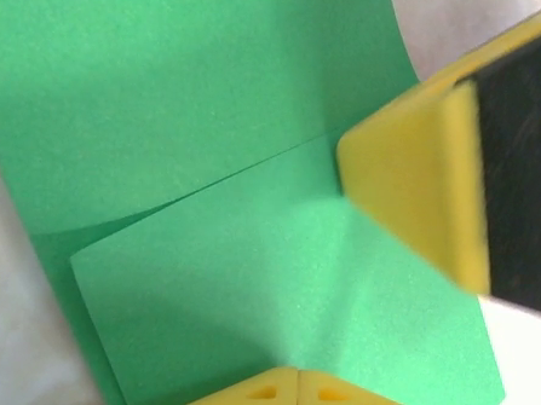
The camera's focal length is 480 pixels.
Input: which of the spot at (x=456, y=179) and the spot at (x=389, y=220) does the camera see from farther away
Output: The spot at (x=389, y=220)
Input: which of the spot at (x=236, y=102) and the spot at (x=450, y=98) does the camera see from farther away
Output: The spot at (x=236, y=102)
Input: Estimate the distance from the camera to the spot at (x=30, y=395). A rough figure will do.
Output: Around 3 inches
Input: Not the pixel distance, the real one: how far is the spot at (x=236, y=102) from the spot at (x=65, y=381)? A rough figure will do.
Output: Around 2 inches
Input: How far would I have to move to get from the spot at (x=389, y=220) to the spot at (x=456, y=179) in a straight line? A rough figure will do.
Output: Around 1 inch
Input: is the spot at (x=65, y=381) closer than 6 inches to the camera
Answer yes or no.
Output: Yes
Input: Depth estimate for the spot at (x=74, y=16), please. A rough figure will do.
Output: Around 3 inches
